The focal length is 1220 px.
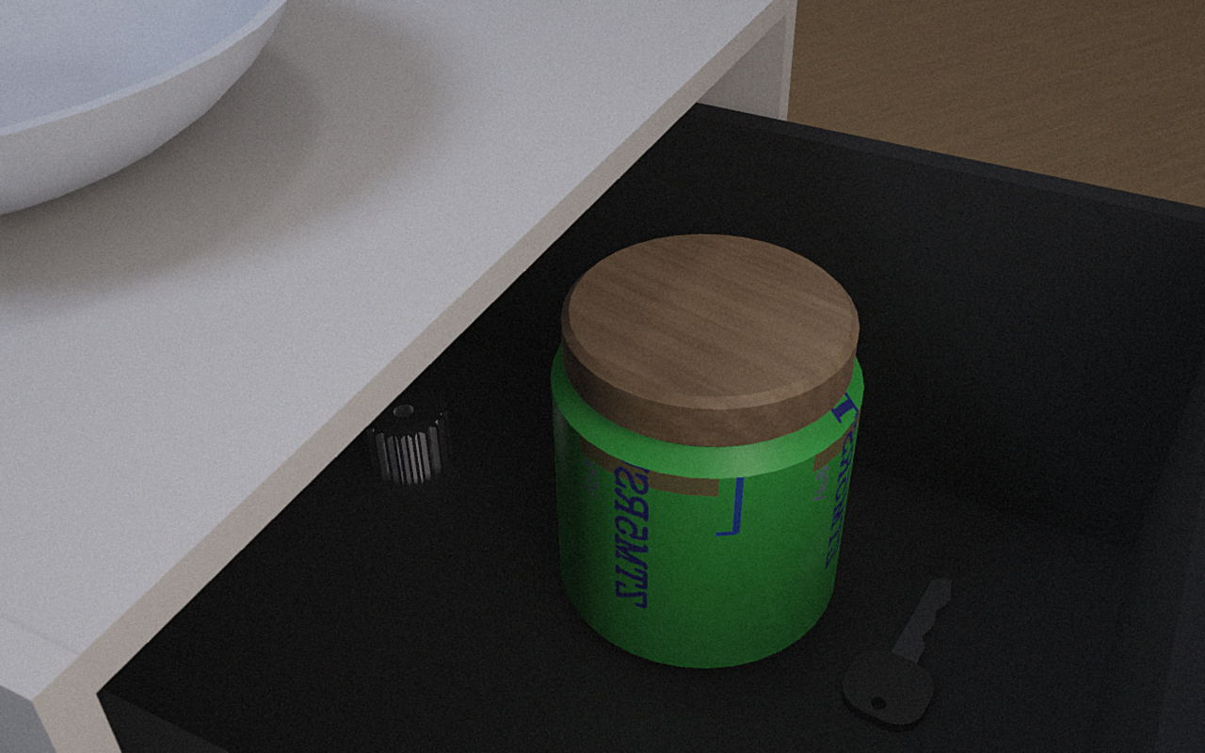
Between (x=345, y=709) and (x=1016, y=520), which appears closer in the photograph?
(x=345, y=709)

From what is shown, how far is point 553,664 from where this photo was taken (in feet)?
1.08

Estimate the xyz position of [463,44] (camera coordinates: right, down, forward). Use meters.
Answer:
(-0.034, -0.081, 0.298)

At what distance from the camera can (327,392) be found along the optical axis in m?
0.19

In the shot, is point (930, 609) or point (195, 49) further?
point (930, 609)

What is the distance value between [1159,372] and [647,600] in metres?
0.15

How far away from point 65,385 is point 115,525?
36 millimetres

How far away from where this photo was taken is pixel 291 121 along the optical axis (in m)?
0.27

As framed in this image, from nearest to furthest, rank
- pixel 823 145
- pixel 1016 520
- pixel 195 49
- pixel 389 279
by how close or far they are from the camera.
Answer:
pixel 389 279, pixel 195 49, pixel 823 145, pixel 1016 520

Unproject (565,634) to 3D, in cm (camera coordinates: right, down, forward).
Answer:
(-1.0, 7.2, 33.8)

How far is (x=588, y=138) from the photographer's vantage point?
0.26m

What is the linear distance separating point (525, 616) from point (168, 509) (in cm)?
18.3

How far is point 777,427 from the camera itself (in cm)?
27.7

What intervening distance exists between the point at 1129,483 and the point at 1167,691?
172mm

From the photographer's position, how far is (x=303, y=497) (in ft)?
1.26

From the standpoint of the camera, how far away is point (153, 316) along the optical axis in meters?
0.21

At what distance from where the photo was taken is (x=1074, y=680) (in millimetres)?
323

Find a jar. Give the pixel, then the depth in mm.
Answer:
(704,446), 279 mm
